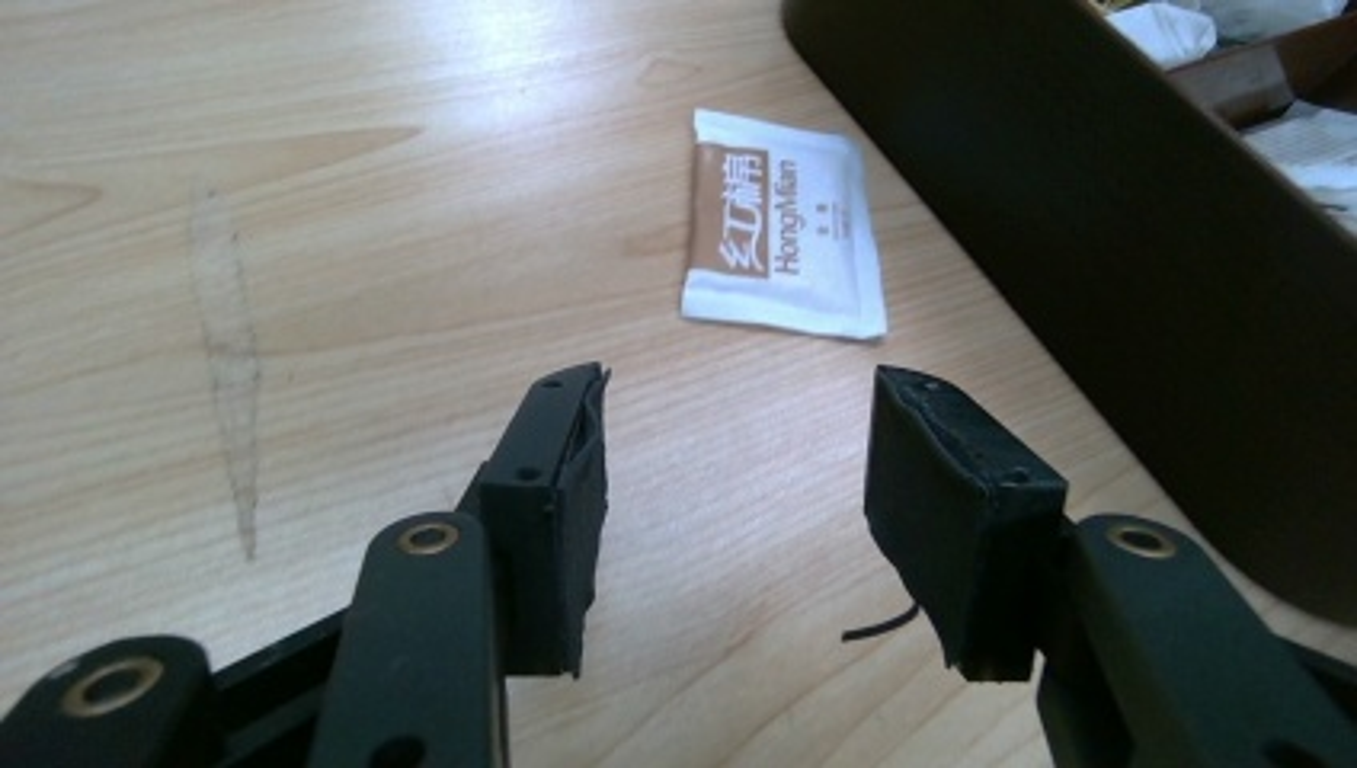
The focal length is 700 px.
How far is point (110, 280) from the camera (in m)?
0.14
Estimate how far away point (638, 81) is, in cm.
19.9
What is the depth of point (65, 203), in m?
0.15
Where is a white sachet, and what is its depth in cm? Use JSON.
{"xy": [785, 270], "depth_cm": 17.1}
